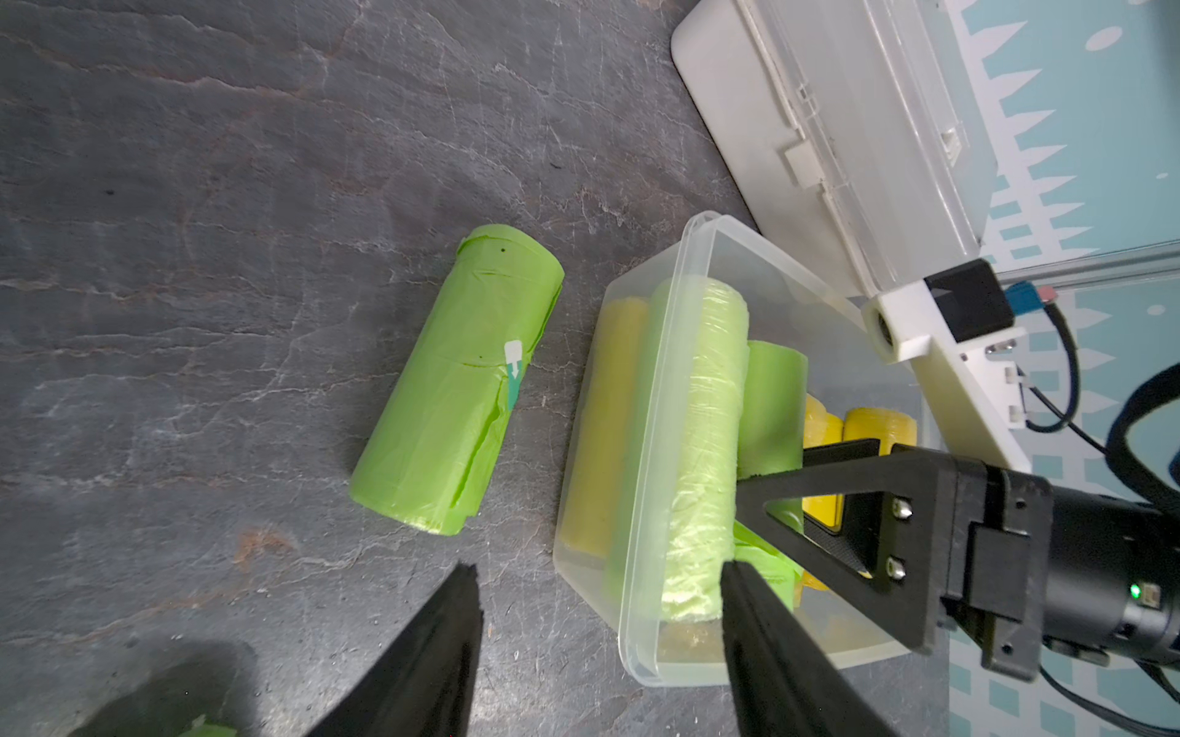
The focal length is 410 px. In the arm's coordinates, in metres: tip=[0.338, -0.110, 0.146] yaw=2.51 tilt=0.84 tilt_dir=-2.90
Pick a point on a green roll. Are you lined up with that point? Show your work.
Green roll: pixel (428, 459)
Where the gripper would land if lowered vertically: (467, 518)
Offset right in the picture ~ -0.017 m
Offset up in the picture ~ 0.023 m
Picture right, in the arm's axes = (cos(yaw), sin(yaw)) = (cos(2.51), sin(2.51)) = (-0.807, 0.590)
Picture up, in the arm's axes = (-sin(yaw), cos(yaw)) = (-0.590, -0.807)
Move = offset right * picture right + offset up * picture up = -0.017 * (-0.807, 0.590) + 0.023 * (-0.590, -0.807) = (0.000, -0.029) m
Target = tip + move = (0.338, -0.110) + (0.000, -0.029) = (0.338, -0.139) m
Distance to move = sqrt(0.000**2 + (-0.029)**2) = 0.029 m
Lined up (within 0.02 m)? 0.029 >= 0.02, so no
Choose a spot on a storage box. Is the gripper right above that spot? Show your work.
Storage box: pixel (829, 88)
Where the gripper would land if lowered vertically: (467, 518)
Offset right in the picture ~ 0.209 m
Offset up in the picture ~ 0.240 m
Picture right, in the arm's axes = (cos(yaw), sin(yaw)) = (cos(2.51), sin(2.51)) = (-0.807, 0.590)
Picture up, in the arm's axes = (-sin(yaw), cos(yaw)) = (-0.590, -0.807)
Move = offset right * picture right + offset up * picture up = 0.209 * (-0.807, 0.590) + 0.240 * (-0.590, -0.807) = (-0.310, -0.070) m
Target = tip + move = (0.338, -0.110) + (-0.310, -0.070) = (0.028, -0.180) m
Distance to move = sqrt((-0.310)**2 + (-0.070)**2) = 0.318 m
Lined up (within 0.02 m)? 0.318 >= 0.02, so no
